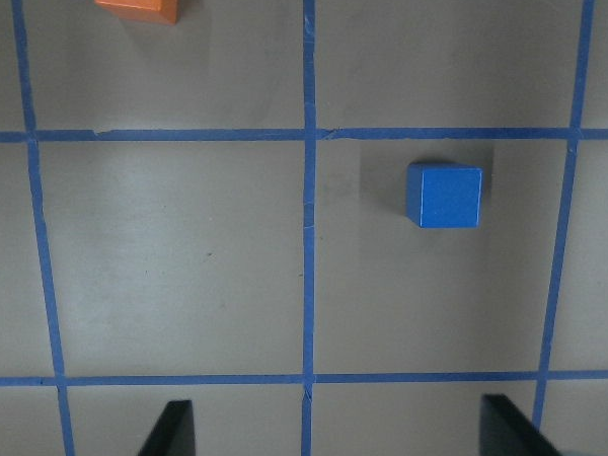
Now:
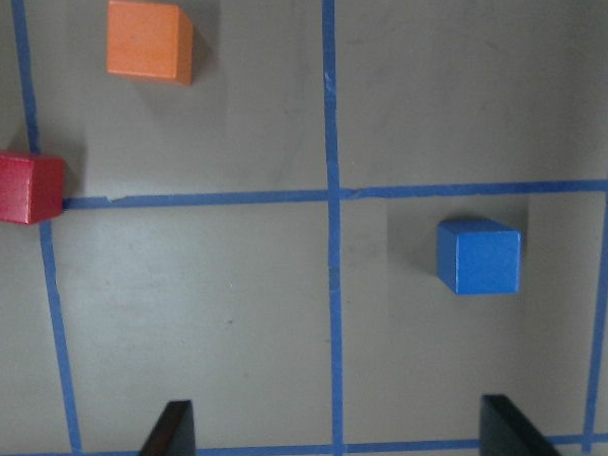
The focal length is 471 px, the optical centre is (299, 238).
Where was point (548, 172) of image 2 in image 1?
[513, 119]
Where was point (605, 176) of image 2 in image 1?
[567, 125]
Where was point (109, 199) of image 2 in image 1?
[95, 132]
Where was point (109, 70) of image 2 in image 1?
[97, 1]
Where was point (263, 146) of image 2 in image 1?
[244, 84]
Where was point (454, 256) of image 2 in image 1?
[419, 192]
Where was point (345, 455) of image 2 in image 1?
[314, 385]
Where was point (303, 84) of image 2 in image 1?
[283, 25]
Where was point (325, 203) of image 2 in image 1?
[302, 142]
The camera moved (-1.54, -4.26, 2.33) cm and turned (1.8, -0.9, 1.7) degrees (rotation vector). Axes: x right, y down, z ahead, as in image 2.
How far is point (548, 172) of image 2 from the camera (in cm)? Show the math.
Same point in image 1: (513, 119)
Lens distortion: small
Without the rotation = (513, 119) rotated by (-1.8, 0.9, -1.7) degrees = (517, 127)
Parallax in y = 127 − 172 = -45 px
Pixels from centre = 127 − 238 = -111 px
Depth = (focal length × move down − pixels from centre × move ahead) / parallax = (471 × (-4.26) − (-111) × 2.33) / (-45) = (-2006.46 − (-258.63)) / (-45) = -1747.83 / (-45) = 38.8 cm
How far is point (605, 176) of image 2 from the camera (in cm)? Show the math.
Same point in image 1: (567, 125)
Lens distortion: small
Without the rotation = (567, 125) rotated by (-1.8, 0.9, -1.7) degrees = (572, 132)
Parallax in y = 132 − 176 = -44 px
Pixels from centre = 132 − 238 = -106 px
Depth = (focal length × move down − pixels from centre × move ahead) / parallax = (471 × (-4.26) − (-106) × 2.33) / (-44) = (-2006.46 − (-246.98)) / (-44) = -1759.48 / (-44) = 40.0 cm
